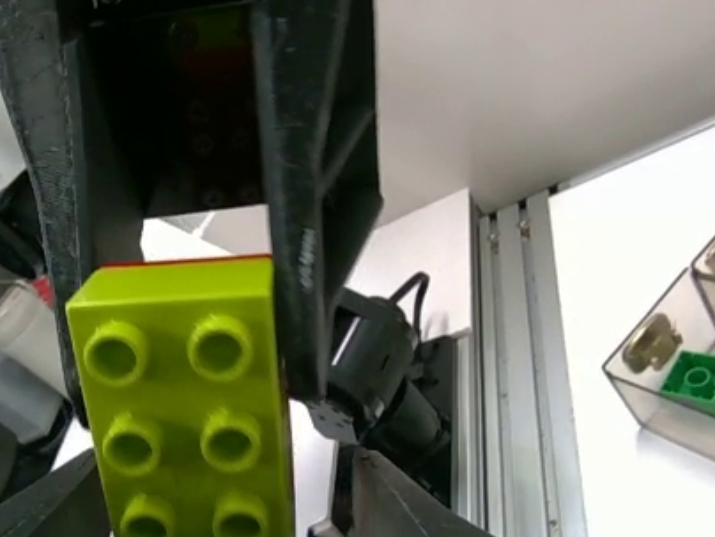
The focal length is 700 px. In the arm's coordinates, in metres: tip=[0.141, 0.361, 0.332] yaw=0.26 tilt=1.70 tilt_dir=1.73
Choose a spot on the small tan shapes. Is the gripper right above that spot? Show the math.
Small tan shapes: pixel (655, 350)
Spot straight below the gripper: (230, 463)
Offset right in the picture ≈ 0.109 m
Offset up in the picture ≈ 0.226 m
Picture right, in the arm's axes = (cos(yaw), sin(yaw)) = (cos(0.26), sin(0.26)) = (0.966, 0.257)
Picture up, in the arm's axes = (-sin(yaw), cos(yaw)) = (-0.257, 0.966)
Move = offset right × picture right + offset up × picture up = 0.109 × (0.966, 0.257) + 0.226 × (-0.257, 0.966) = (0.047, 0.246) m
New position = tip + move = (0.141, 0.361) + (0.047, 0.246) = (0.188, 0.607) m
Length of the move = √(0.047² + 0.246²) = 0.250 m
Lined up (within 0.02 m)? 0.250 ≥ 0.02, so no
